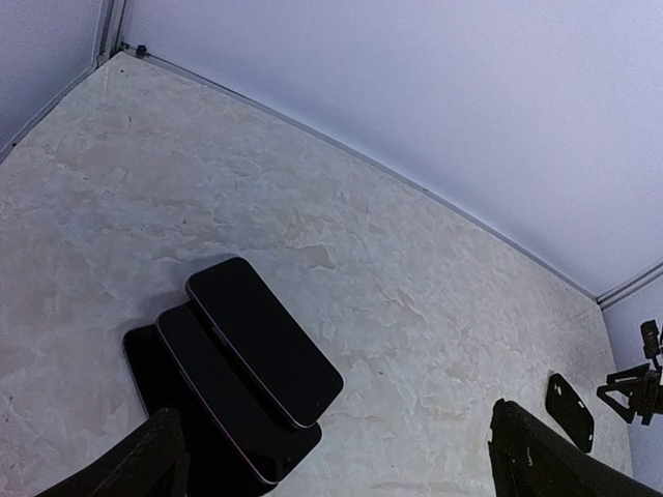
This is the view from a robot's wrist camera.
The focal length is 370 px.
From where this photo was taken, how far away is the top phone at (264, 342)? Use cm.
about 27.6 centimetres
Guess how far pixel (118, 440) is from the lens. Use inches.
about 7.7 inches
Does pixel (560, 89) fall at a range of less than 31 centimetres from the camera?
no
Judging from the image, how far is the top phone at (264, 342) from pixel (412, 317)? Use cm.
about 18.3 centimetres
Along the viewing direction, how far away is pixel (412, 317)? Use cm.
about 39.3 centimetres
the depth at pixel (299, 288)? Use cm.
about 34.0 centimetres
